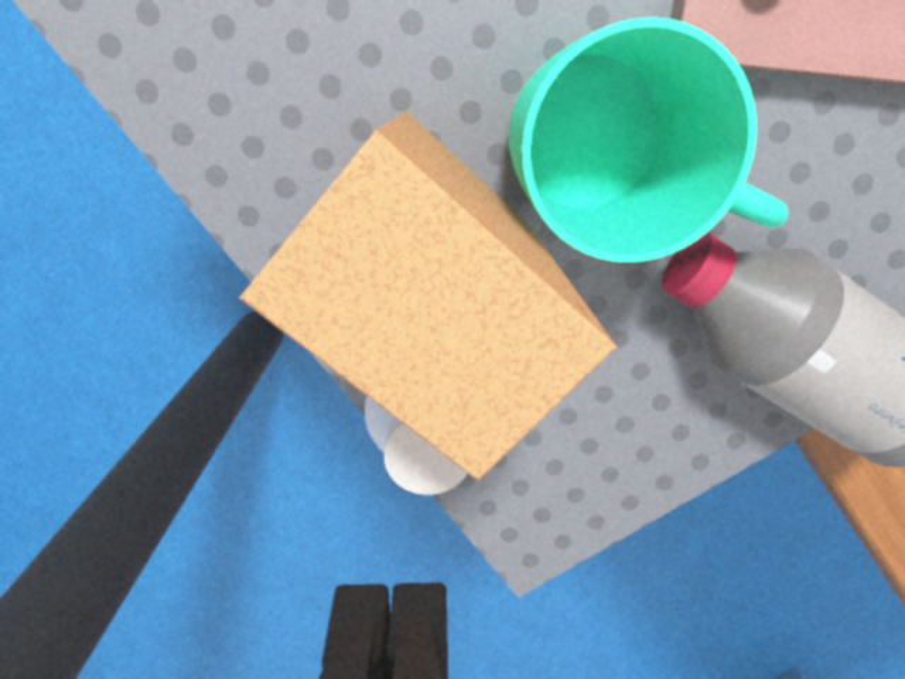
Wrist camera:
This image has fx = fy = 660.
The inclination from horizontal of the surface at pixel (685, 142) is 86°.
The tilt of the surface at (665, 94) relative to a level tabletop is 85°.
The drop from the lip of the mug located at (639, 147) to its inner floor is 7.7 centimeters.
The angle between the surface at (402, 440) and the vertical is 90°.
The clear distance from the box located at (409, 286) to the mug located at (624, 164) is 0.7 centimeters.
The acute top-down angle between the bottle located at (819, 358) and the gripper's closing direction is 32°.
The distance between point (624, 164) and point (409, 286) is 17.9 centimeters.
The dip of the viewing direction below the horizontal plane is 70°.
